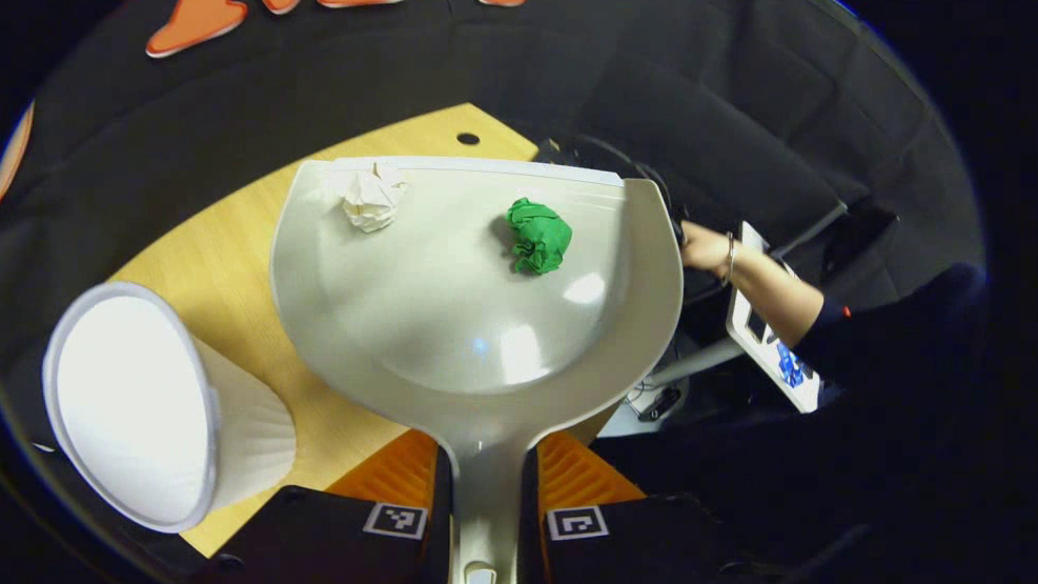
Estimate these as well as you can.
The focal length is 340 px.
1. From this view, does the green paper ball at (538, 235) appear narrower than 5 cm? (Y/N)
Y.
2. Pretend the robot grabs the green paper ball at (538, 235) and brings it to the crumpled white paper ball at (371, 197). Does the gripper carry it left or right in the frame?
Left.
3. What should the robot do to move the crumpled white paper ball at (371, 197) to where the grey dustpan at (461, 333) is? Give the distances along the camera's left/right, up/down and forward/back. I need it in cm. No need to be exact.
Right by 5 cm; down by 8 cm; forward by 0 cm.
4. To drag the grey dustpan across to the green paper ball at (538, 235), does it go up or down in the image?
Up.
